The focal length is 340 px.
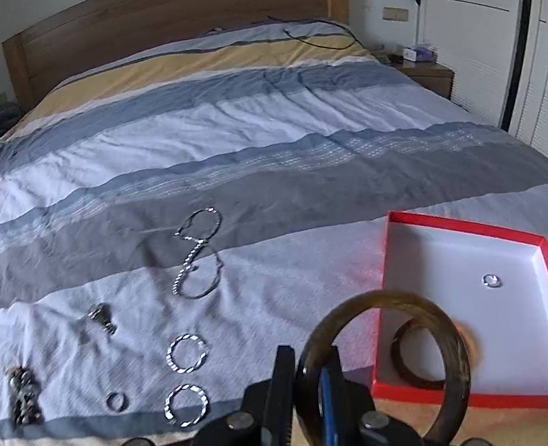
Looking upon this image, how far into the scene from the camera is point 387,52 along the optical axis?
1.720 metres

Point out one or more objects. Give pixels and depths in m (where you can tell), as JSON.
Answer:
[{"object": "brown bangle", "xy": [449, 337]}, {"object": "bed cover", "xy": [258, 134], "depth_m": 0.655}]

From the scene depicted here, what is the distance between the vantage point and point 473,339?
27.2 cm

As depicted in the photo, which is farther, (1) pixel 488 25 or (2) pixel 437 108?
(1) pixel 488 25

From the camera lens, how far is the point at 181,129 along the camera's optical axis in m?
0.726

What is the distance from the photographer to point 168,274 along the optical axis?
380 millimetres

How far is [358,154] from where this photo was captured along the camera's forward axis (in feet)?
1.795

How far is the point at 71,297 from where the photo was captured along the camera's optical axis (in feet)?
1.196

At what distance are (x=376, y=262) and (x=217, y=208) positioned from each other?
23.1cm

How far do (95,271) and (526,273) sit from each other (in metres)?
0.543

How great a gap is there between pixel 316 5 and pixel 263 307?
1719 mm

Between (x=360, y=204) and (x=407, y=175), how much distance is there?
11.2 cm

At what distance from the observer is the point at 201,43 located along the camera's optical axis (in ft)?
4.243

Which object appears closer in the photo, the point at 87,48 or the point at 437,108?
the point at 437,108

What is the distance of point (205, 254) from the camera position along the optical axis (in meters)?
0.400

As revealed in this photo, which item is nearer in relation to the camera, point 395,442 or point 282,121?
point 395,442

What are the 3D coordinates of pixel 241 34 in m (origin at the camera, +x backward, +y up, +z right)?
(-1.331, 0.843, -0.160)

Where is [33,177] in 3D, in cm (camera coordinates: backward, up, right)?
(-69.1, 13.8, -61.5)
